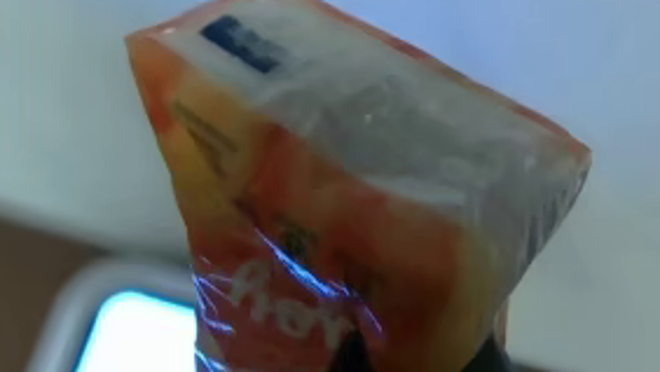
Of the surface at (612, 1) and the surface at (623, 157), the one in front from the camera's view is the surface at (612, 1).
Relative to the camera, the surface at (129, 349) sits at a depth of 26.2 cm.
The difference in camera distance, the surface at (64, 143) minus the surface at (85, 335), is 4.0 cm.
